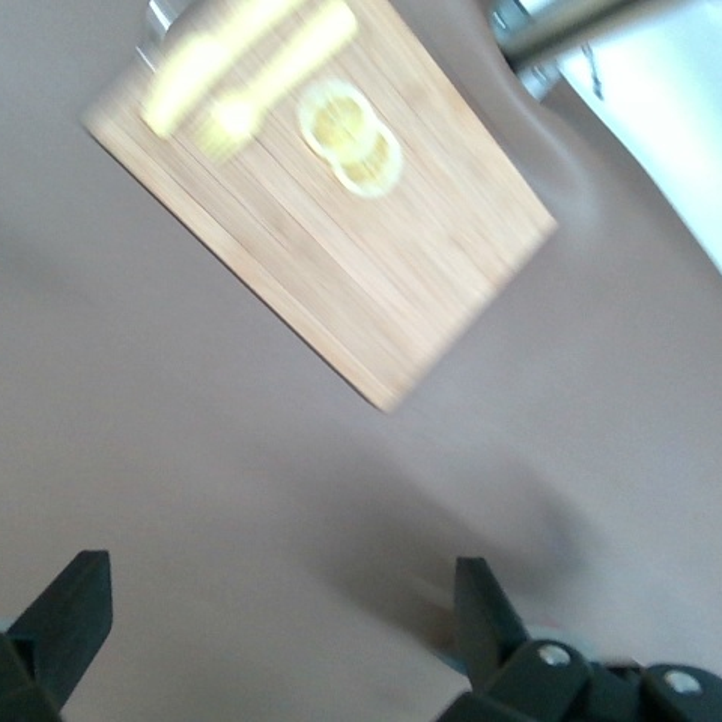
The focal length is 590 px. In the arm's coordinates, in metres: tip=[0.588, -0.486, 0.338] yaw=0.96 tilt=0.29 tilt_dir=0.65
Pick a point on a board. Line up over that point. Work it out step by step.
Board: pixel (331, 227)
Going straight down, the gripper lands at: (198, 375)
Error right in the image ≈ 0.114 m
Error up in the image ≈ 0.119 m
Image right, in the arm's axes = (cos(yaw), sin(yaw)) = (cos(0.96), sin(0.96)) = (0.574, 0.819)
Image up, in the arm's axes = (-sin(yaw), cos(yaw)) = (-0.819, 0.574)
Move = error right × image right + error up × image up = 0.114 × (0.574, 0.819) + 0.119 × (-0.819, 0.574) = (-0.032, 0.162) m
New position = tip + move = (0.588, -0.486) + (-0.032, 0.162) = (0.556, -0.324) m
Distance to move = √((-0.032)² + 0.162²) = 0.165 m
Lined up already (within 0.02 m)? 0.165 ≥ 0.02, so no
